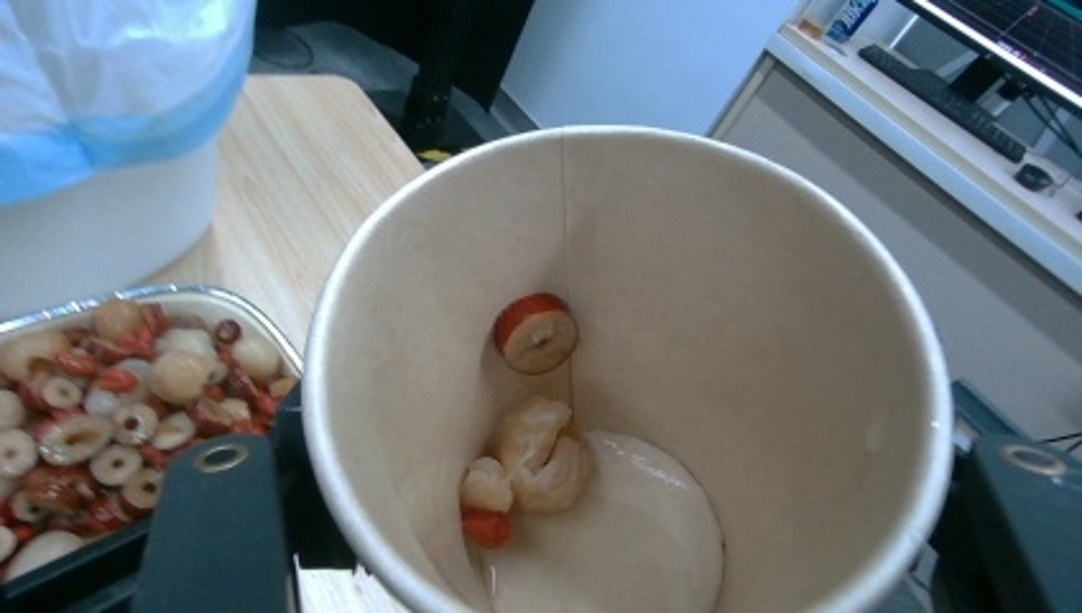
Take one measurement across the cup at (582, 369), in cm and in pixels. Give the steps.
True size ~ 8.1 cm
Endpoints: (304, 369), (945, 369)
Apparent size = 945 - 304 = 641 px
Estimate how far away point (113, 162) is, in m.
0.28
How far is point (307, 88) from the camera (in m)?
0.63
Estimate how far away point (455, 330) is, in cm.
12.0
